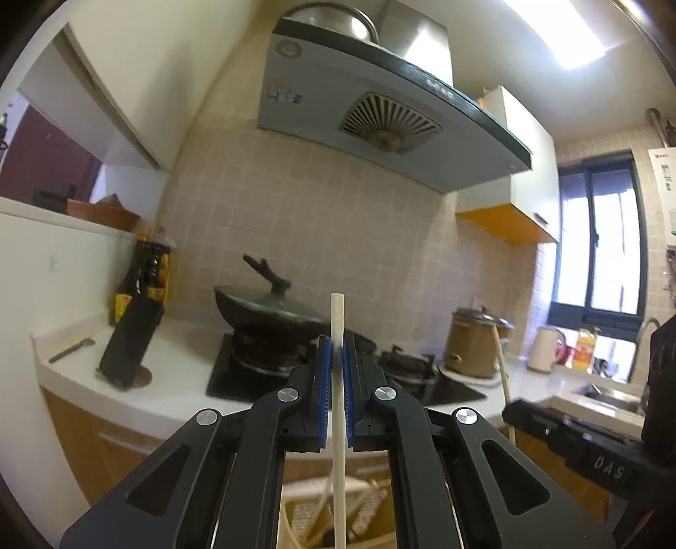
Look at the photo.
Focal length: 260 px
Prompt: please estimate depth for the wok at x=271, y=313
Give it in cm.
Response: 51.1 centimetres

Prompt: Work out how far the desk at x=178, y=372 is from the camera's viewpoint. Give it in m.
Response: 0.425 metres

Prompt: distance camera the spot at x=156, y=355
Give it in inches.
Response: 18.0 inches

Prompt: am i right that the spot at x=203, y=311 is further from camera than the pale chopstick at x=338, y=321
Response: Yep

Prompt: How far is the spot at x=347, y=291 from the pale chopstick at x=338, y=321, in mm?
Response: 874 millimetres

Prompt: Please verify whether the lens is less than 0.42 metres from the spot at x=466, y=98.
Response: Nope

